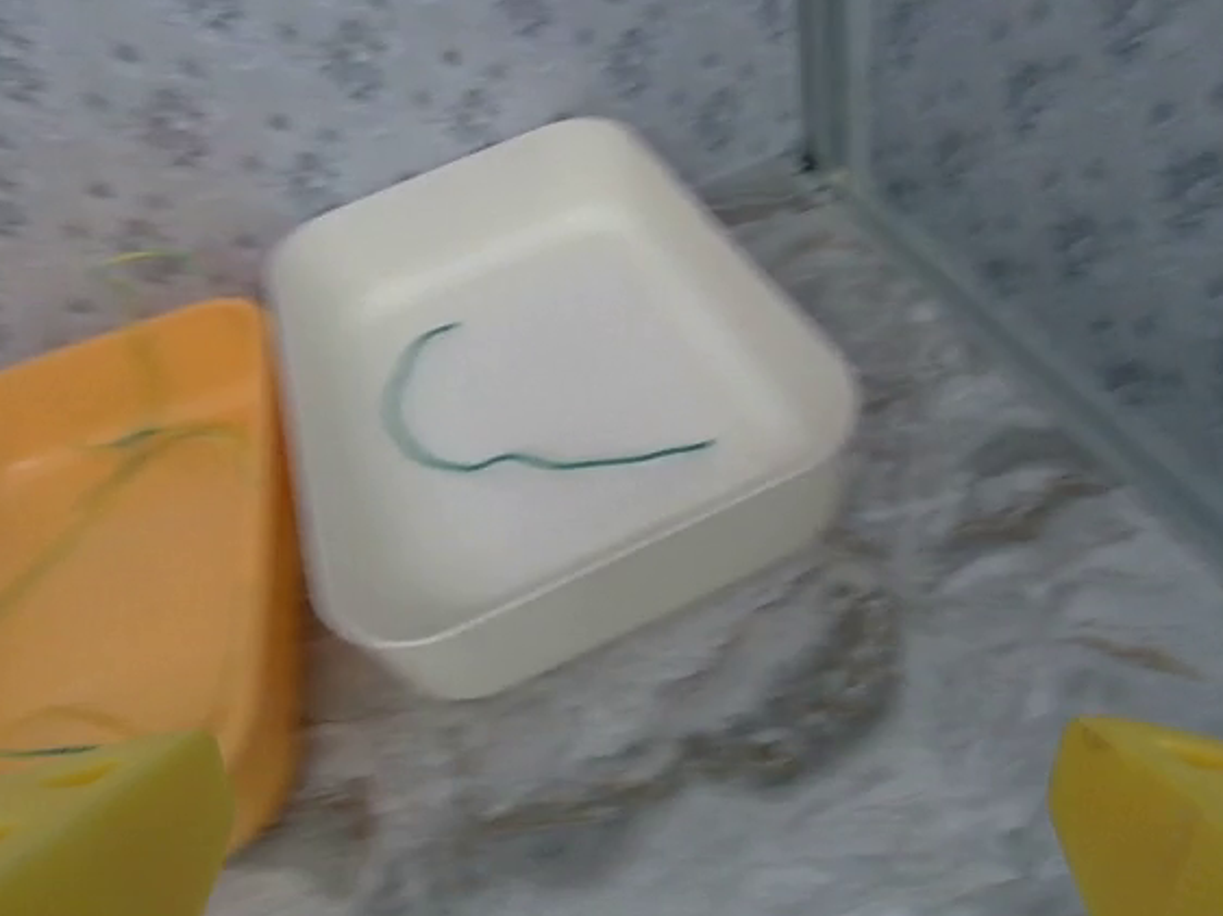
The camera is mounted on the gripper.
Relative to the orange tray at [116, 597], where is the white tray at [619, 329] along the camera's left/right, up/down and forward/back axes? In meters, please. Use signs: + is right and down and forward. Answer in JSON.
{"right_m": 0.287, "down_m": -0.162, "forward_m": 0.067}
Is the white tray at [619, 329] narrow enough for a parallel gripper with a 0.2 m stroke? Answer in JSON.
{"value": false}
